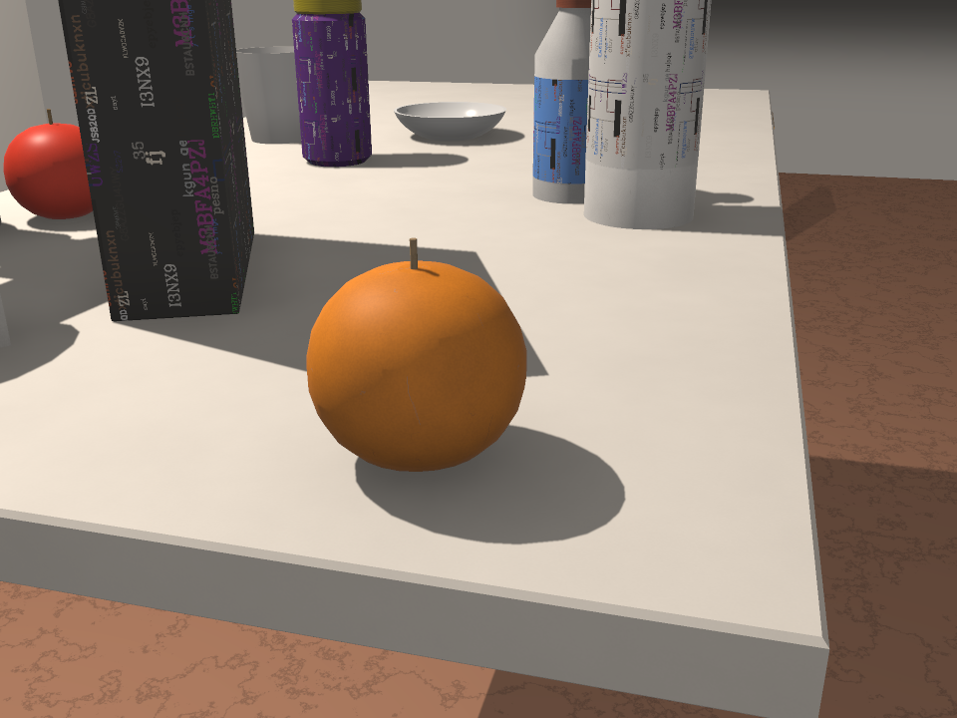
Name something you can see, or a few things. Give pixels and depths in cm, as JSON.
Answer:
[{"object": "bottle", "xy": [562, 106], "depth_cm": 67.5}, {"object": "jar", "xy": [332, 82], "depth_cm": 80.2}]

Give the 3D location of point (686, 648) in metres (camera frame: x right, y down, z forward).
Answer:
(0.057, 0.079, 0.260)

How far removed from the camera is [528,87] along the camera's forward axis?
1359 mm

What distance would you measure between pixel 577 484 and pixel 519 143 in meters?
0.67

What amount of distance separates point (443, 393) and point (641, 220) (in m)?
0.37

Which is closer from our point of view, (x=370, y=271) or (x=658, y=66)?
(x=370, y=271)

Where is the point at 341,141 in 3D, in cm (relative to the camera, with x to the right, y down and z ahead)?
(-11.9, -18.8, 82.2)

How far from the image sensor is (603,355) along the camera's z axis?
43.0 cm

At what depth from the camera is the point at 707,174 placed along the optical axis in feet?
2.61

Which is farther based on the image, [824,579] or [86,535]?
[824,579]

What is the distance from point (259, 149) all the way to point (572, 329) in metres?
0.56

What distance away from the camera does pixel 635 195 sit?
24.59 inches

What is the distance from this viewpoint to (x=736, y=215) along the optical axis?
26.16 inches

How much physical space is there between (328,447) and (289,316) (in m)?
0.15

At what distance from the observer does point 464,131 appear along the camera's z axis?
3.045 feet

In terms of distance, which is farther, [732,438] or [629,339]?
[629,339]

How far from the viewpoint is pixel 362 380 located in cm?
29.7

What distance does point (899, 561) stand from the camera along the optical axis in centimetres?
169.9
